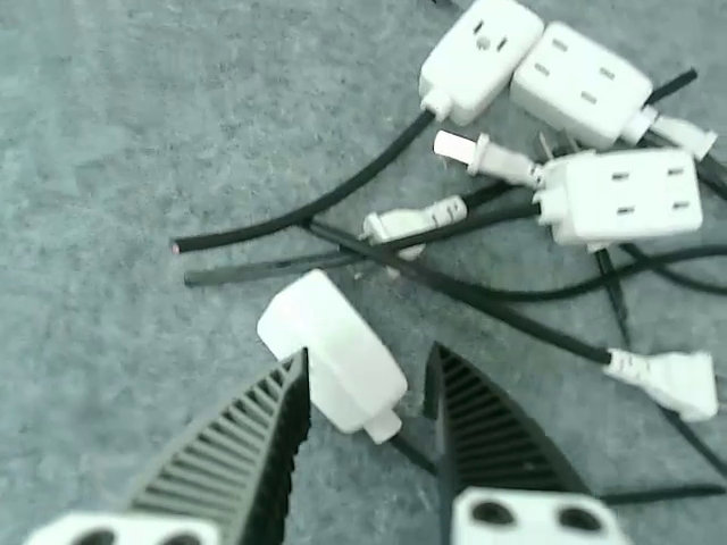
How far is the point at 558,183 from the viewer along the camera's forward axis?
0.615 feet

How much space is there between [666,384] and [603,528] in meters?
0.135

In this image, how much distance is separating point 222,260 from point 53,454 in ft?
0.276

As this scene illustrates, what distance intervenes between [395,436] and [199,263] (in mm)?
95

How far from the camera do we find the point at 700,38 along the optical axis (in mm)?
253

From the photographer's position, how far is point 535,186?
0.203m

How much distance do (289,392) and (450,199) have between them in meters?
0.120

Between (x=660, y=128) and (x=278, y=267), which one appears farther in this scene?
(x=660, y=128)

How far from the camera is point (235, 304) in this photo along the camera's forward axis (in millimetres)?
190

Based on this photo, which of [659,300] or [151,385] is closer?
[151,385]

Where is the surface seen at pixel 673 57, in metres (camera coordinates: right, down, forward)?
(0.150, -0.104, 0.247)

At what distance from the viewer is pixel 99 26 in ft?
0.717

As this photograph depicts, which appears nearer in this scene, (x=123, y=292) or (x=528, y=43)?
(x=123, y=292)

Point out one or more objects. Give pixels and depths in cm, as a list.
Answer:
- socket (324, 335): 15.9 cm
- white plug (665, 379): 18.5 cm

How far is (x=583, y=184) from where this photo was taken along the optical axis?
0.181m

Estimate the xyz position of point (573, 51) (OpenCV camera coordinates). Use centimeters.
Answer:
(8.6, -9.0, 21.0)

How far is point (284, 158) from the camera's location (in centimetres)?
21.0

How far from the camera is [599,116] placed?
0.676ft
